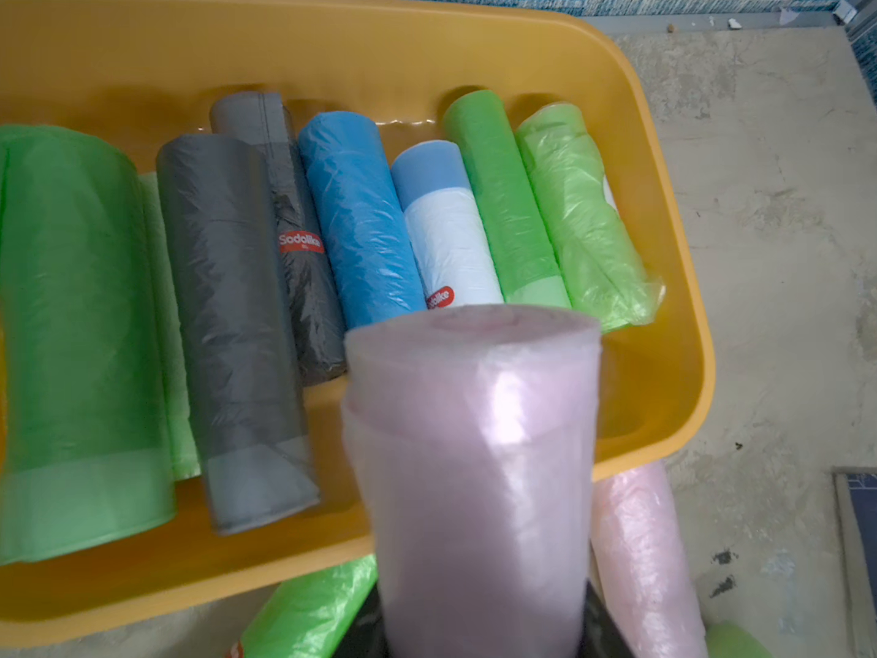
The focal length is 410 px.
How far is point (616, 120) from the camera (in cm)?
26.2
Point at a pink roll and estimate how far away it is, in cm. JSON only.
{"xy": [651, 600], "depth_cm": 22.9}
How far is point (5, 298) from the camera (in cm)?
14.9
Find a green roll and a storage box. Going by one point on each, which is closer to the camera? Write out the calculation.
Green roll: pixel (475, 122), depth ≈ 25.2 cm
Storage box: pixel (120, 63), depth ≈ 19.9 cm
Comparison: 19.9 < 25.2
Closer: storage box
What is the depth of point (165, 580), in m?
0.154
